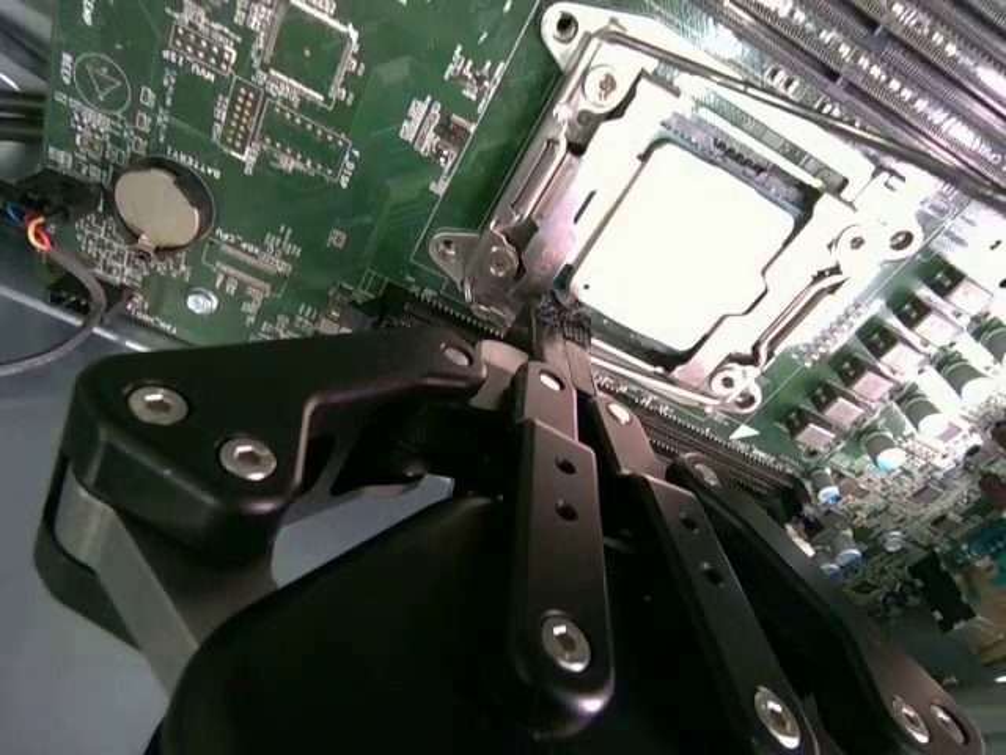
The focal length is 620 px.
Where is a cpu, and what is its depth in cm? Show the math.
Location: (679, 236)
Endpoints: (637, 333), (734, 177)
Size in pixels = √((734 - 637)² + (333 - 177)²) = 184 px
Actual size ≈ 4.3 cm
Depth = focal length · actual size / size in pixels = 620 · 4.3 / 184 = 14.5 cm
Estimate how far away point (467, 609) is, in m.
0.072
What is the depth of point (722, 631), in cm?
7.3
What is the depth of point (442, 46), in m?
0.130
